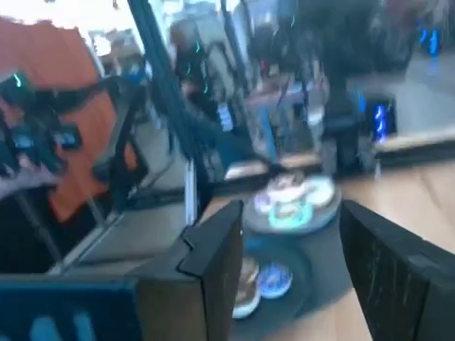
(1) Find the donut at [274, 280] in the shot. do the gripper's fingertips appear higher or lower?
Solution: higher
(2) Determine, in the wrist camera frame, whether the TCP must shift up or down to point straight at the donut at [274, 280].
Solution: down
